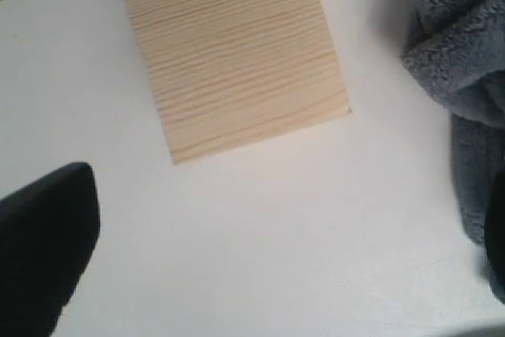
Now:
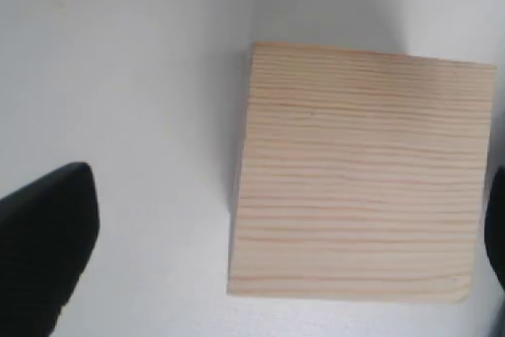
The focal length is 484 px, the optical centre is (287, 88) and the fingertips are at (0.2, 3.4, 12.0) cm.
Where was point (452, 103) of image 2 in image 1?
out of view
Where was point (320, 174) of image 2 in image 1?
[204, 60]
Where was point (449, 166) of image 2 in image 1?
[296, 20]
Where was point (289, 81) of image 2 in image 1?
[156, 4]
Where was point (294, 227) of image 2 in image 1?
[200, 103]
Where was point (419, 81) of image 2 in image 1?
out of view
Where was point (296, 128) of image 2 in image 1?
[174, 35]
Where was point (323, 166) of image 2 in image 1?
[204, 53]
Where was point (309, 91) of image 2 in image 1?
[173, 5]
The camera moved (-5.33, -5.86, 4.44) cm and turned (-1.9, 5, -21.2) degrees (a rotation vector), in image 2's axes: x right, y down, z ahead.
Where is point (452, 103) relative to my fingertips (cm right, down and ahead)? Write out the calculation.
In image 1: out of view, so can't triangulate
Depth: about 15.3 cm
Right of the camera = (x - centre x) * depth / focal length = (452 - 287) * 15.3 / 484 = 5.2 cm
Down from the camera = (y - centre y) * depth / focal length = (103 - 88) * 15.3 / 484 = 0.5 cm
From the fingertips = (right, down, depth) - fingertips = (5.2, 0.5, 15.3) - (0.2, 3.4, 12.0) = (5.0, -2.9, 3.3) cm
Between the fingers? no
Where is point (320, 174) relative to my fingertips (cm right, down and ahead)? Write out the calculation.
In image 1: (204, 60)
Lens distortion: small
Corrected for the turn = (204, 60) rotated by (1.9, -5, 21.2) degrees = (180, 7)
Disparity in y = 7 - 174 = -167 px
Pixels from centre = 7 - 88 = -81 px
Depth = (focal length * move down - pixels from centre * move ahead) / disparity = (484 * (-5.86) - (-81) * 4.44) / (-167) = (-2836.24 - (-359.64)) / (-167) = -2476.6 / (-167) = 14.8 cm
Right of the camera = (x - centre x) * depth / focal length = (320 - 287) * 14.8 / 484 = 1.0 cm
Down from the camera = (y - centre y) * depth / focal length = (174 - 88) * 14.8 / 484 = 2.6 cm
From the fingertips = (right, down, depth) - fingertips = (1.0, 2.6, 14.8) - (0.2, 3.4, 12.0) = (0.8, -0.8, 2.8) cm
Between the fingers? no
